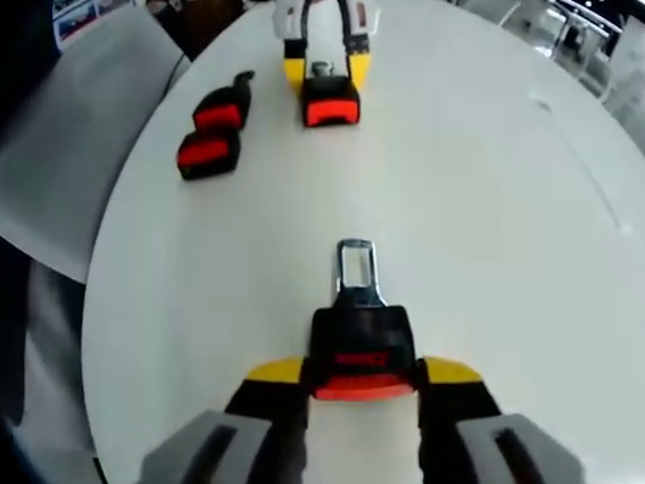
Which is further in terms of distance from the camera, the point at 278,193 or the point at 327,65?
the point at 327,65

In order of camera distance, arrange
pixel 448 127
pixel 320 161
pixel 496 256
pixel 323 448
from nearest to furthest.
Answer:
1. pixel 323 448
2. pixel 496 256
3. pixel 320 161
4. pixel 448 127

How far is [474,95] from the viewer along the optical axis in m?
0.267

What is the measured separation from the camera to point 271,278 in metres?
0.157

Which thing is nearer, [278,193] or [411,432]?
[411,432]

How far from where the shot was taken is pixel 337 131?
0.723 feet

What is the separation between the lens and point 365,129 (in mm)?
221

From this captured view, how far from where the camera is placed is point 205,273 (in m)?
0.160

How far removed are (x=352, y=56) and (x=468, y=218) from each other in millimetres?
181

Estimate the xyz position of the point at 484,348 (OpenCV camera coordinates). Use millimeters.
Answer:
(99, 67, 127)

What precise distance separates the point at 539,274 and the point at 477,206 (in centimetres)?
7.6

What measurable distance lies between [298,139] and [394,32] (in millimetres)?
442

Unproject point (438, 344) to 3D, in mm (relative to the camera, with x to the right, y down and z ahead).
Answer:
(67, 61, 132)

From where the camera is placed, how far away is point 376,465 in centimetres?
10.1

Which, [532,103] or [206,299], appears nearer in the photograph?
[206,299]

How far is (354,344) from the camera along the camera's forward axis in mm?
112

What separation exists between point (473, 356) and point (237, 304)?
0.488 ft

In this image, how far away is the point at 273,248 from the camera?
167 mm

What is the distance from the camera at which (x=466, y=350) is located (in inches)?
5.05

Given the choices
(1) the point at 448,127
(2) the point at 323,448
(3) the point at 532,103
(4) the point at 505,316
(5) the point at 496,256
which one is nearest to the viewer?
(2) the point at 323,448

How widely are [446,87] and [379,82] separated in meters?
0.097

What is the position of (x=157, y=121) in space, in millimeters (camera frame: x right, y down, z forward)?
(-222, -156, 262)

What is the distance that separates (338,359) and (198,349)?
0.090m
